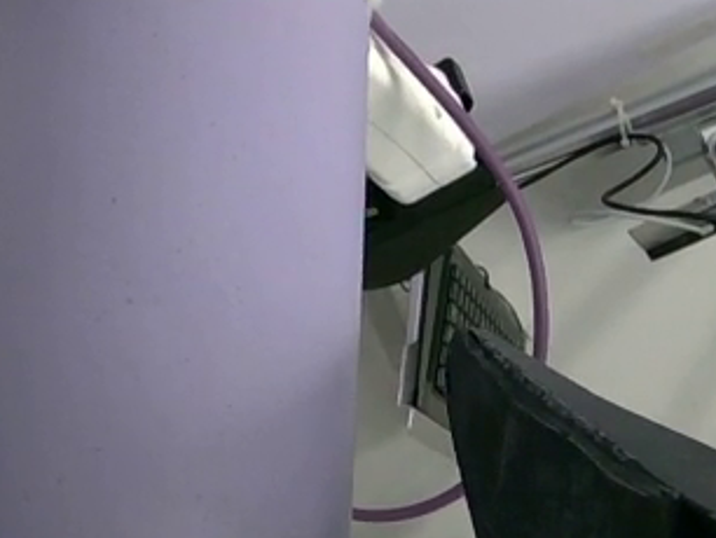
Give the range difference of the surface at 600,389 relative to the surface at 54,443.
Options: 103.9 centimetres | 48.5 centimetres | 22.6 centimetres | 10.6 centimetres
103.9 centimetres

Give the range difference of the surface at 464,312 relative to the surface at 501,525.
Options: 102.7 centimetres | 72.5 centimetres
72.5 centimetres

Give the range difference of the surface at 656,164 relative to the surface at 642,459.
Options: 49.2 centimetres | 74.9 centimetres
74.9 centimetres

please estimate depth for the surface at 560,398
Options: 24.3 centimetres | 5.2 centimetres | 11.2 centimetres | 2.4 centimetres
11.2 centimetres

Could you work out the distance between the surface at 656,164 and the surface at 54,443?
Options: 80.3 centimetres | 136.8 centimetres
80.3 centimetres

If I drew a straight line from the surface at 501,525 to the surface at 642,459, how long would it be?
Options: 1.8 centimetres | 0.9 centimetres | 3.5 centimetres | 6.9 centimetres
3.5 centimetres

